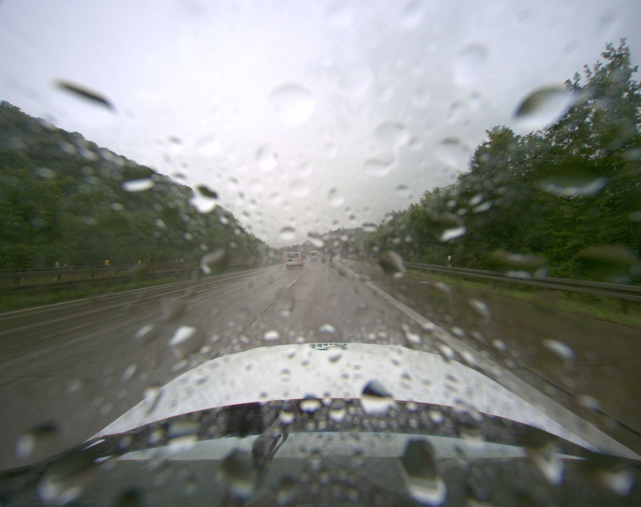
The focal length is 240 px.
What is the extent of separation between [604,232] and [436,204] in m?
13.6

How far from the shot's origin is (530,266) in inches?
478

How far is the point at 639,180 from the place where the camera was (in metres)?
8.02

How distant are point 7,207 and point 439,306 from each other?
47.6m

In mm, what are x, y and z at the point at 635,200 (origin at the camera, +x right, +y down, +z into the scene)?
(11422, -1854, 8819)

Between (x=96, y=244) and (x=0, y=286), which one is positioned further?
(x=96, y=244)

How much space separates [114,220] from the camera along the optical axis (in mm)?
42037

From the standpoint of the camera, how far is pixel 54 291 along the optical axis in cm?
932

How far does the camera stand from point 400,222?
32.5 m

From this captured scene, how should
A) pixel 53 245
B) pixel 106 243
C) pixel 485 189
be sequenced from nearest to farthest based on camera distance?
pixel 485 189 → pixel 53 245 → pixel 106 243

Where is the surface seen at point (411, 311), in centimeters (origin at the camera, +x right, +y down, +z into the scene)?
(231, 156, 640)

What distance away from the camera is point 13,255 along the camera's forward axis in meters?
27.1

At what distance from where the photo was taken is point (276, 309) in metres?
7.29

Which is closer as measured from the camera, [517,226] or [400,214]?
[517,226]

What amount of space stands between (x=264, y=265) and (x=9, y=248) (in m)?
29.1

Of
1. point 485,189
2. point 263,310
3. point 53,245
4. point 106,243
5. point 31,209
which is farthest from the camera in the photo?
point 106,243

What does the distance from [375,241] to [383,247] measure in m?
4.95

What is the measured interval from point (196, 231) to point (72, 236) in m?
36.3

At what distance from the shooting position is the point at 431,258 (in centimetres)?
2230

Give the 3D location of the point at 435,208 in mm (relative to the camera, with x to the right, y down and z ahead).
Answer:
(10530, -4094, 22838)

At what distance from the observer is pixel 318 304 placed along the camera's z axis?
754 cm

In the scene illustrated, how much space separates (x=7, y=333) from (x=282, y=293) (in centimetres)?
871

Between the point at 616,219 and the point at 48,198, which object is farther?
the point at 48,198
